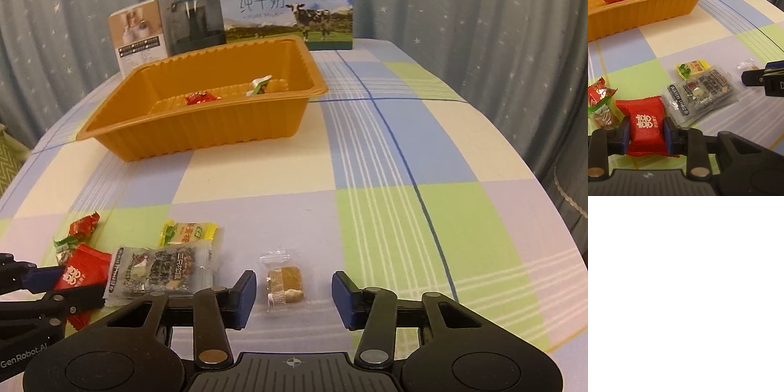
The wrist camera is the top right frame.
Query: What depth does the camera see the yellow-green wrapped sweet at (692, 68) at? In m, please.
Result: 0.214 m
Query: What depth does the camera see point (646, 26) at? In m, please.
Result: 0.274 m
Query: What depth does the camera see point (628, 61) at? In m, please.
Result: 0.223 m
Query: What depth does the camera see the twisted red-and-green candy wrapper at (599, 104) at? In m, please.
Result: 0.153 m
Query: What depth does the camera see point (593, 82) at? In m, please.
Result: 0.195 m
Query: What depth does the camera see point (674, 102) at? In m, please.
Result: 0.172 m
